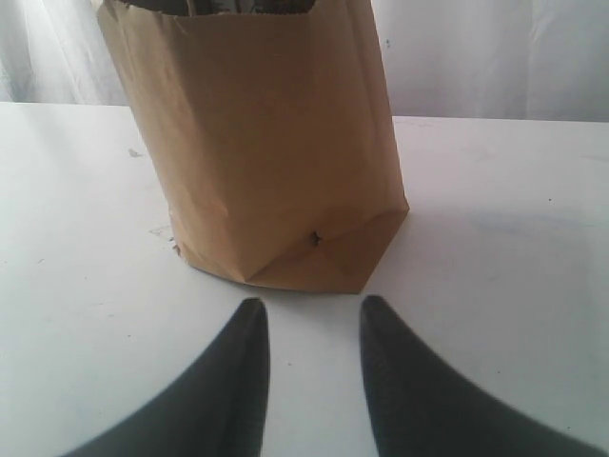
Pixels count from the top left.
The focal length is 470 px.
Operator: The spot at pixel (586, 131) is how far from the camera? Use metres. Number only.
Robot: 0.590
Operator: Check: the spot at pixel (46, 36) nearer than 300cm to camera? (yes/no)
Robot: yes
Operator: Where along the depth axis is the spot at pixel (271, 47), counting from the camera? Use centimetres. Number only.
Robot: 27.1
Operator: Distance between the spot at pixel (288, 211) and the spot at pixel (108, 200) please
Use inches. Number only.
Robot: 13.9
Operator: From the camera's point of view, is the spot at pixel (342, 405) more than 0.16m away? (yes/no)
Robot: yes
